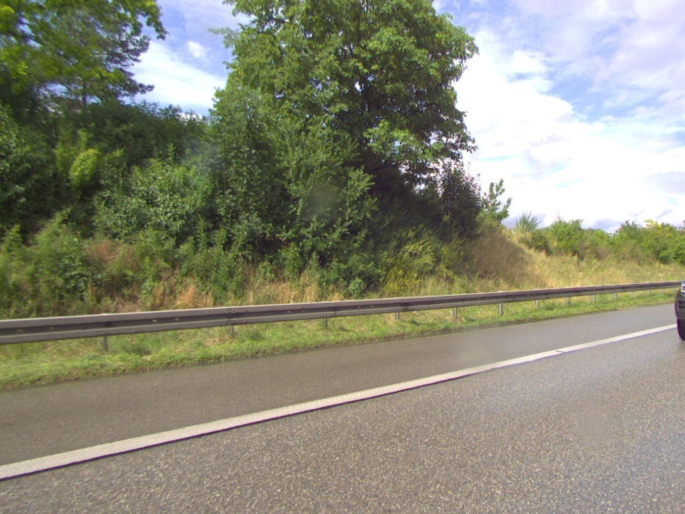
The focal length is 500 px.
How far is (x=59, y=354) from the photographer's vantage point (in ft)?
24.1

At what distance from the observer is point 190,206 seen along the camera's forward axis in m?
12.7

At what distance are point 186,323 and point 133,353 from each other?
848 millimetres

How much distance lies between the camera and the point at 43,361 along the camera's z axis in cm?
714

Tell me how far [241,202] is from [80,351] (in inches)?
275

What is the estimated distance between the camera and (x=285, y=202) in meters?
14.6

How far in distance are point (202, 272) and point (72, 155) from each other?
3.91 metres

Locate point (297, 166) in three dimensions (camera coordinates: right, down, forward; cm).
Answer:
(-130, -256, 1481)

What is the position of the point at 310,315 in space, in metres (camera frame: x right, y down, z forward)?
(-0.57, 1.04, 9.37)

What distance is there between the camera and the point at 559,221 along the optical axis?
34.2 metres

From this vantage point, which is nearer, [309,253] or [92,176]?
[92,176]

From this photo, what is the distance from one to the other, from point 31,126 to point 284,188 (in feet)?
20.5

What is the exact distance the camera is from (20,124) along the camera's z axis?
12.4 meters

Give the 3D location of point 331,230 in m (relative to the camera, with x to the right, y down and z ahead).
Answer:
(-0.31, -0.72, 14.26)

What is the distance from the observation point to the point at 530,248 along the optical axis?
27.8 m

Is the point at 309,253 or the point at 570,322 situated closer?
the point at 570,322

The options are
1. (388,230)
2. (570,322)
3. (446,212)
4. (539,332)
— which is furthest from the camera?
(446,212)

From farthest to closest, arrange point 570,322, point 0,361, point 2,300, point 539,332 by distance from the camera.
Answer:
1. point 570,322
2. point 539,332
3. point 2,300
4. point 0,361

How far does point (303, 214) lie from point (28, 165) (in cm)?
655

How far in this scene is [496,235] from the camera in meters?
26.0

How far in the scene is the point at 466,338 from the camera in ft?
32.5

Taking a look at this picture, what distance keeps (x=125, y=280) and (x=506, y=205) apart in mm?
26486

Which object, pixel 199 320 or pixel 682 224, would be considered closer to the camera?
pixel 199 320
